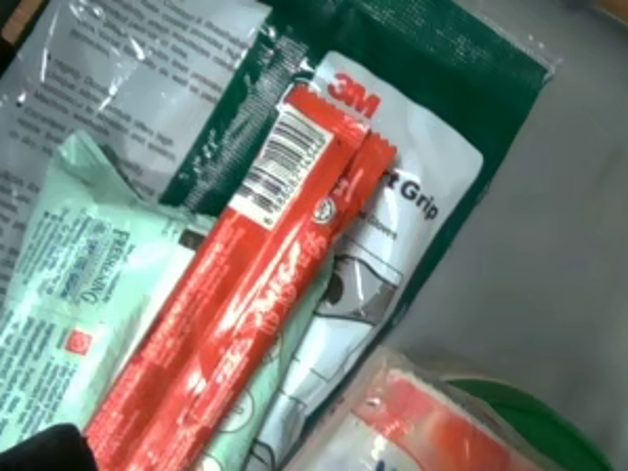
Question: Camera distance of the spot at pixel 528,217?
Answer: 21.4 cm.

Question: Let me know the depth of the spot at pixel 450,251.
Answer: 21.5 cm.

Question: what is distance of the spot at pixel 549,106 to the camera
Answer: 21.5 cm.

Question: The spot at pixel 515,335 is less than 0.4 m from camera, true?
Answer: Yes.

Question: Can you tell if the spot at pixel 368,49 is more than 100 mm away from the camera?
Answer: Yes.

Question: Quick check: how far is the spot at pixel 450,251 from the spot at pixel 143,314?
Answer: 9.2 cm.

